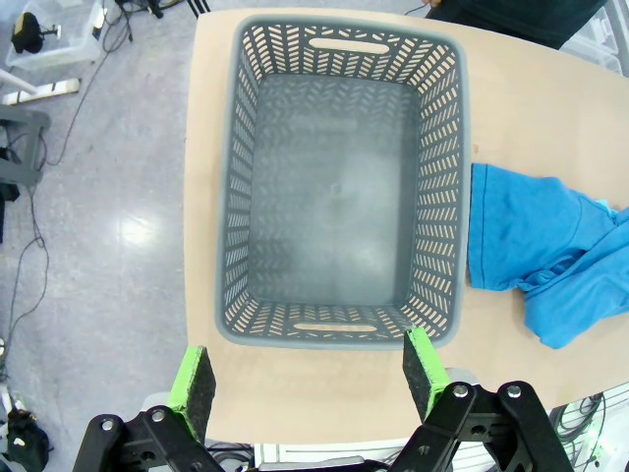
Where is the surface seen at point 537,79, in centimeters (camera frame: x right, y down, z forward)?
(33.7, -24.1, 42.4)

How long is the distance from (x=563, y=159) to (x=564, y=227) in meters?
0.123

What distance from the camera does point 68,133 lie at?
124.3 cm

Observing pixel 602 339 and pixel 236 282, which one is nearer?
pixel 236 282

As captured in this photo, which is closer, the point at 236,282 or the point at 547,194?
the point at 236,282

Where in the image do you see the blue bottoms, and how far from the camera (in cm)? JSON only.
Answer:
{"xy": [536, 251], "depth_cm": 40.6}

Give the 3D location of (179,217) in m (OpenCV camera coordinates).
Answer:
(-0.509, -0.078, 1.277)

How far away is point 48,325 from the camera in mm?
1283

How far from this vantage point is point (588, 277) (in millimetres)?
362

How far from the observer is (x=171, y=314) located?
129.6 cm

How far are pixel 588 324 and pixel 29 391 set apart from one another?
218.5 centimetres

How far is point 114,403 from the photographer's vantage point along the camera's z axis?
1.310 meters

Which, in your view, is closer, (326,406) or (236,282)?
(236,282)

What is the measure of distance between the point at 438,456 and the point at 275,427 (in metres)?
0.432

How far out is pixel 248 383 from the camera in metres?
0.434

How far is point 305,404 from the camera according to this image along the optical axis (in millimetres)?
439

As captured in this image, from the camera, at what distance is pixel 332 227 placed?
1.385ft

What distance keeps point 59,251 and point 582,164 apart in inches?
68.73
